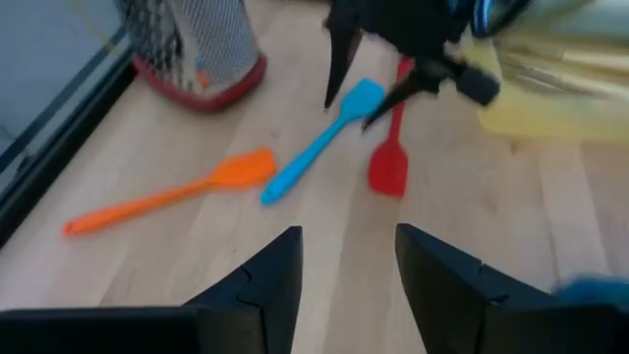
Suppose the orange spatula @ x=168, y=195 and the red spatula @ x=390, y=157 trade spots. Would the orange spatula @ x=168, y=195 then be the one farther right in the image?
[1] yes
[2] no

[1] yes

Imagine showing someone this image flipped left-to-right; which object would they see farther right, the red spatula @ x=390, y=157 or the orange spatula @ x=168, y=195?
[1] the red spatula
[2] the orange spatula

[2] the orange spatula

